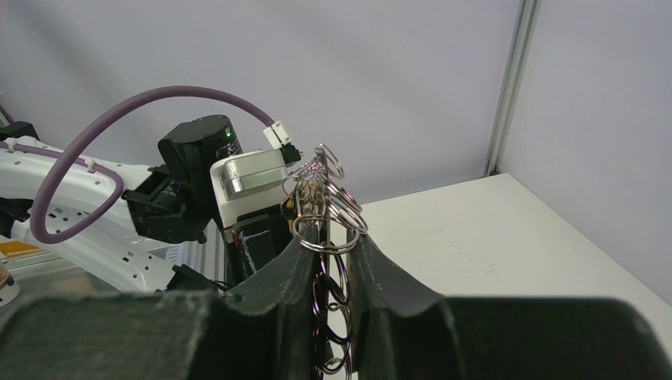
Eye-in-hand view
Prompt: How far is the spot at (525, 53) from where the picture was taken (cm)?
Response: Measured from the camera, the spot at (525, 53) is 75.7 centimetres away.

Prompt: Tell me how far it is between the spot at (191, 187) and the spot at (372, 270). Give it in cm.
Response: Taking depth into account, the spot at (191, 187) and the spot at (372, 270) are 28.1 centimetres apart.

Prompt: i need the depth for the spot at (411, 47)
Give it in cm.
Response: Relative to the camera, the spot at (411, 47) sits at a depth of 71.3 centimetres.

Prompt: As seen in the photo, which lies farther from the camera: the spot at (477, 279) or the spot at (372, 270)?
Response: Comparing the spot at (477, 279) with the spot at (372, 270), the object at greater depth is the spot at (477, 279).

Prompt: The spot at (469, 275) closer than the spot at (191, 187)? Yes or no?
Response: no

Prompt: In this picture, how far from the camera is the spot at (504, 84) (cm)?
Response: The spot at (504, 84) appears at a camera distance of 81.0 centimetres.

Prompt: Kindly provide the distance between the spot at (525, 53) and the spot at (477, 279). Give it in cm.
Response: Between the spot at (525, 53) and the spot at (477, 279), the distance is 51.4 centimetres.

